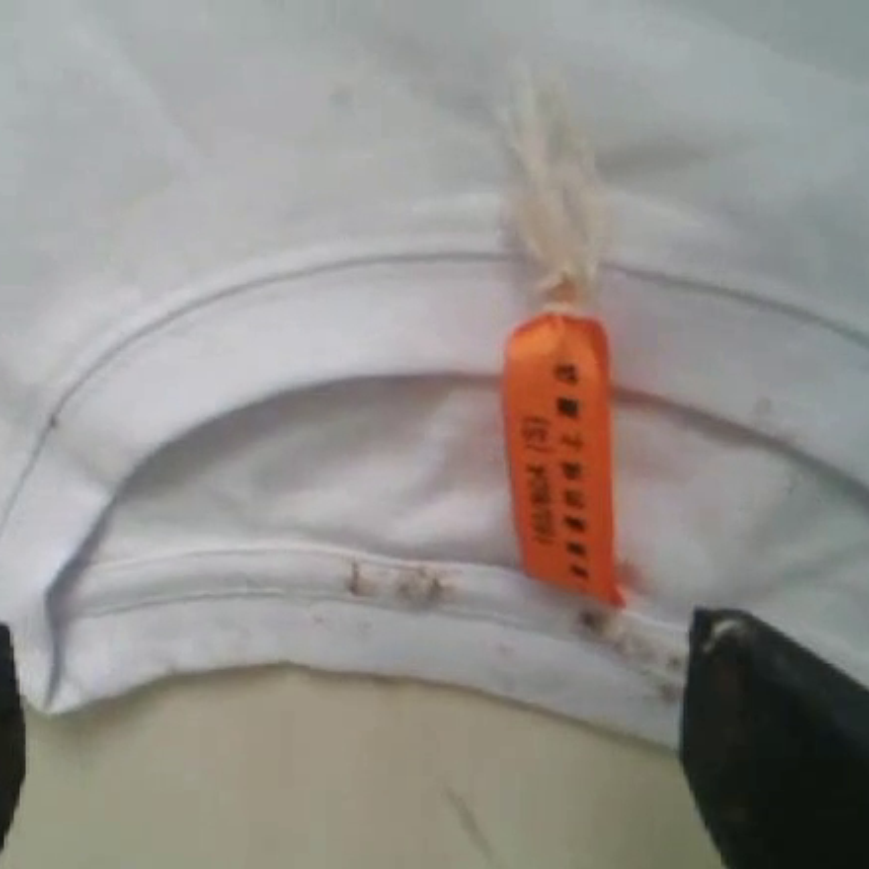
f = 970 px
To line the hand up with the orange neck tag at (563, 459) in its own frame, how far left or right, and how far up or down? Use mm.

29 mm right, 22 mm up.

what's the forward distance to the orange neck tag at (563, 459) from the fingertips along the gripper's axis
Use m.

0.020 m.

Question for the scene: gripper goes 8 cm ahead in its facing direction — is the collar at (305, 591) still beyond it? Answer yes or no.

No.

